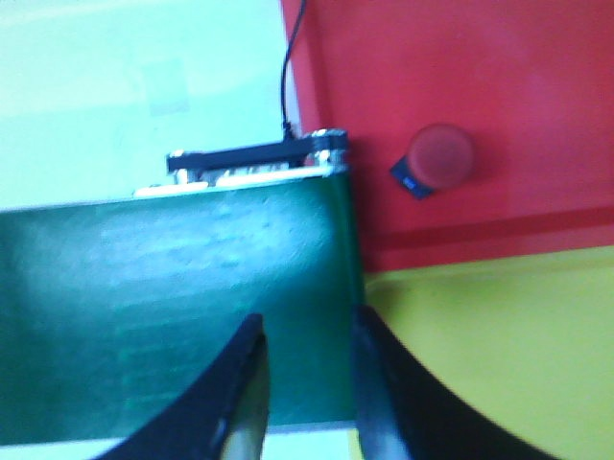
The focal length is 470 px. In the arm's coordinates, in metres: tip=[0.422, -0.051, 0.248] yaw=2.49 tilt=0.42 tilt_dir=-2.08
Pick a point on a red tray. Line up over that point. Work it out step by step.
Red tray: pixel (516, 72)
Where the gripper would land: (330, 288)
Gap right in the picture ≈ 0.132 m
Gap up in the picture ≈ 0.143 m
Picture right, in the arm's axes = (cos(yaw), sin(yaw)) = (cos(2.49), sin(2.49)) = (-0.795, 0.606)
Picture up, in the arm's axes = (-sin(yaw), cos(yaw)) = (-0.606, -0.795)
Move = gap right · picture right + gap up · picture up = 0.132 · (-0.795, 0.606) + 0.143 · (-0.606, -0.795) = (-0.192, -0.034) m
Target = tip + move = (0.422, -0.051) + (-0.192, -0.034) = (0.230, -0.085) m
Distance to move = √((-0.192)² + (-0.034)²) = 0.195 m
Already lined up (within 0.02 m)? 0.195 ≥ 0.02, so no
